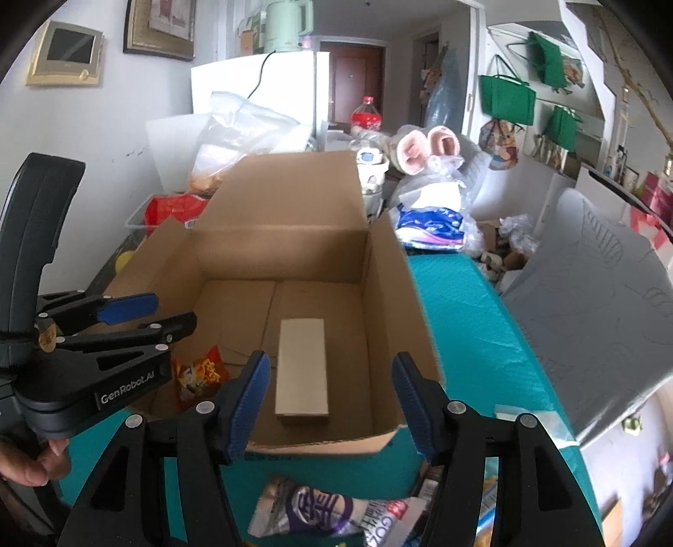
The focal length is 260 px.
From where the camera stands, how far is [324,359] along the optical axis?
22.8cm

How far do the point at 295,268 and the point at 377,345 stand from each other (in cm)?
16.5

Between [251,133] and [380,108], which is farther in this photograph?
[380,108]

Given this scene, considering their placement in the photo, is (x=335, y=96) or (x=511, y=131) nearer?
(x=511, y=131)

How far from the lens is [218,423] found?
0.070 meters

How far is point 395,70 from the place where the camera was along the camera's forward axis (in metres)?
2.373

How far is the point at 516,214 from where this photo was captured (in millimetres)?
1607

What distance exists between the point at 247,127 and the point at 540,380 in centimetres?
60.9

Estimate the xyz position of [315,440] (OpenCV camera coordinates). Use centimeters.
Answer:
(-1.4, 13.7, 20.3)

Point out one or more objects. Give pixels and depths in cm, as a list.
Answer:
- teal table cover (471, 320): 31.2 cm
- plain long carton (303, 367): 22.2 cm
- bulging plastic bag (235, 139): 41.1 cm
- blue-and-white pack (428, 225): 43.2 cm

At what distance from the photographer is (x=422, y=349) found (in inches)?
5.92

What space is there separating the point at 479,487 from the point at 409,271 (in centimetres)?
16.8

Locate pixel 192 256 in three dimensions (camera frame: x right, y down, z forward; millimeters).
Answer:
(-185, -41, 310)

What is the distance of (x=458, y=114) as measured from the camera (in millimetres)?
1402

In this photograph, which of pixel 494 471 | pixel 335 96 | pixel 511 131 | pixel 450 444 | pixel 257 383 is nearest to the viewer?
pixel 450 444

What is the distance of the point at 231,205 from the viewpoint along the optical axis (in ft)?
1.100

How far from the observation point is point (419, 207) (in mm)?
418

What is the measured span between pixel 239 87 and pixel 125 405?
0.987 meters
